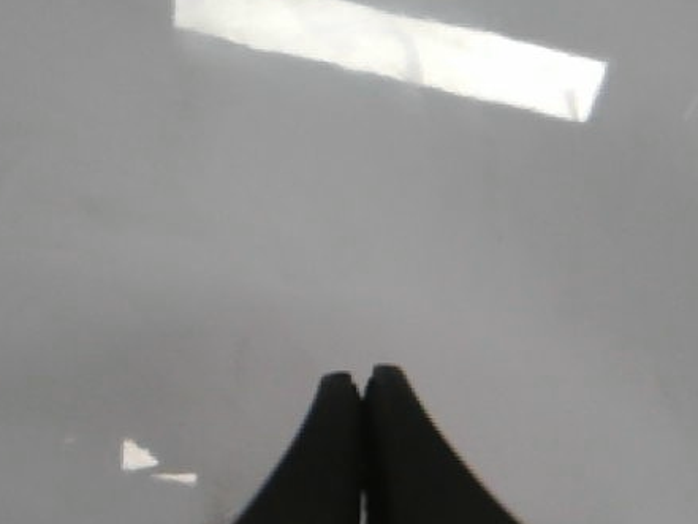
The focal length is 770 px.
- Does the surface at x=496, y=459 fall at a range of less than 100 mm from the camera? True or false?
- False.
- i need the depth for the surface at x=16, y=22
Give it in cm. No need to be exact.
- 21 cm.
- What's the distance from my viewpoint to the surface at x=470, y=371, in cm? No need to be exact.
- 21 cm.
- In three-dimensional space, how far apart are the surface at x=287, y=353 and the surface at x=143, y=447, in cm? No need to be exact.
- 4 cm.
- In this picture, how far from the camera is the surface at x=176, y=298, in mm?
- 202 mm.
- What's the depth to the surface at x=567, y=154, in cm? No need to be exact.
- 22 cm.
